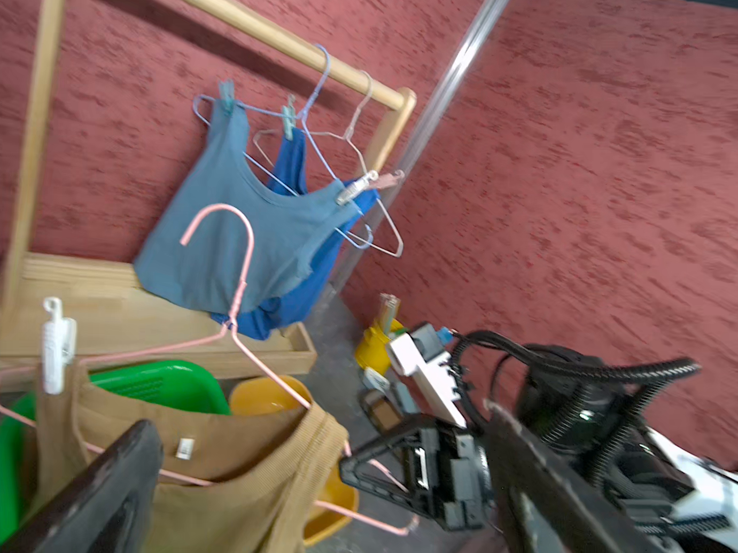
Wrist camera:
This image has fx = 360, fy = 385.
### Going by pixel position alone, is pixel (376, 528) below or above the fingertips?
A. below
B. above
A. below

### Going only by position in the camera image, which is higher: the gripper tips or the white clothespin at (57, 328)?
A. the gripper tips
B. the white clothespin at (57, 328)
B. the white clothespin at (57, 328)

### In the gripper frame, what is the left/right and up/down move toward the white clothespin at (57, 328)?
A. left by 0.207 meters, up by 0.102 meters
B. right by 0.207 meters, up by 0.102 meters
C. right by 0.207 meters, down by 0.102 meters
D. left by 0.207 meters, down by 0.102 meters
D. left by 0.207 meters, down by 0.102 meters

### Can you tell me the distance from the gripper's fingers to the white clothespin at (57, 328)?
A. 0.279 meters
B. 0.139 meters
A. 0.279 meters

